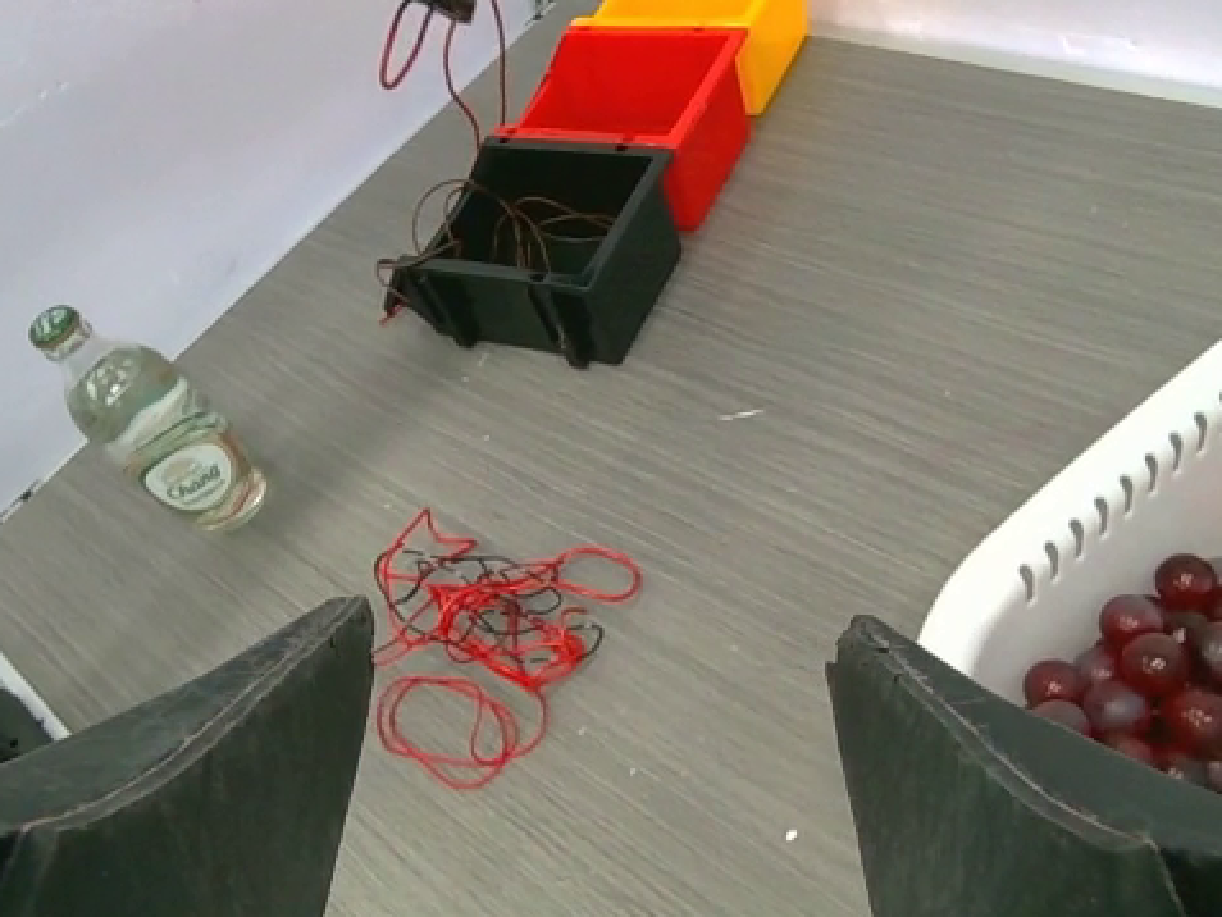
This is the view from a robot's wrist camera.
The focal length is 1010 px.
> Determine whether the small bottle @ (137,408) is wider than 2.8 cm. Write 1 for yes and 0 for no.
1
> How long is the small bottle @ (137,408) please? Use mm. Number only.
165
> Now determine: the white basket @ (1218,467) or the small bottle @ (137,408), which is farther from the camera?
small bottle
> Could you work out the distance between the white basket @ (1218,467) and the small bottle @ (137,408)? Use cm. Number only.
52.3
